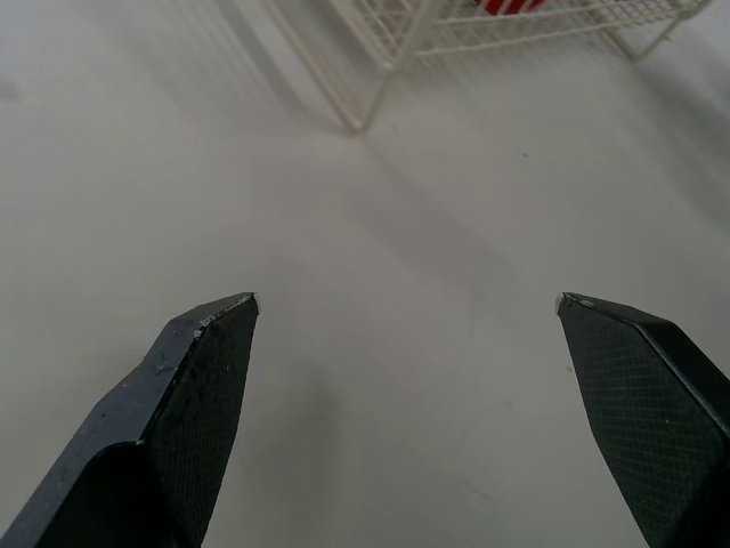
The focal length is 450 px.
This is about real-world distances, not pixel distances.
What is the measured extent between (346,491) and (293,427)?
0.069 feet

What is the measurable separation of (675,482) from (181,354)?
2.88 inches

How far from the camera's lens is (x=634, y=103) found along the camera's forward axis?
0.267 meters

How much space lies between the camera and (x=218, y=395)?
75 millimetres

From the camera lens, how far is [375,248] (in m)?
0.155

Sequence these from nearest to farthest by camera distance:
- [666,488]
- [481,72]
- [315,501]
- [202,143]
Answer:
1. [666,488]
2. [315,501]
3. [202,143]
4. [481,72]

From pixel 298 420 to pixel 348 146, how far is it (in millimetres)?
103

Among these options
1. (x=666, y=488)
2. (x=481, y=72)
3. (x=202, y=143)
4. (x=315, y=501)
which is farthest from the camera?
(x=481, y=72)

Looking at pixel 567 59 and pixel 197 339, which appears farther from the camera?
pixel 567 59

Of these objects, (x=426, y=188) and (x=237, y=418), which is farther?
(x=426, y=188)

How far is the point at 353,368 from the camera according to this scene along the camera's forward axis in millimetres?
131

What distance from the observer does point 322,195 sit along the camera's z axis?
0.157m

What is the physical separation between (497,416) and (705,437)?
0.083m

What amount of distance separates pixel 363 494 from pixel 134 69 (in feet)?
0.511

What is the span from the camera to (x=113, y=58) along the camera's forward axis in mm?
153

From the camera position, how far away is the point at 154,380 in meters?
0.063

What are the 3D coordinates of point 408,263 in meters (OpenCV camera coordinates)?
(0.015, -0.004, 0.157)

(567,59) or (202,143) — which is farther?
(567,59)

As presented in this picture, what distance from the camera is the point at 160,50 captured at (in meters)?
0.161

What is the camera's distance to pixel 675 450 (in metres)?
0.063

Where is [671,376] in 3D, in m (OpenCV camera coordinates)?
(0.044, 0.015, 0.064)

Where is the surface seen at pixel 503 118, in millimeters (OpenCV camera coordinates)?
(65, -74, 212)

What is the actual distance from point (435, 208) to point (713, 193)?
190mm
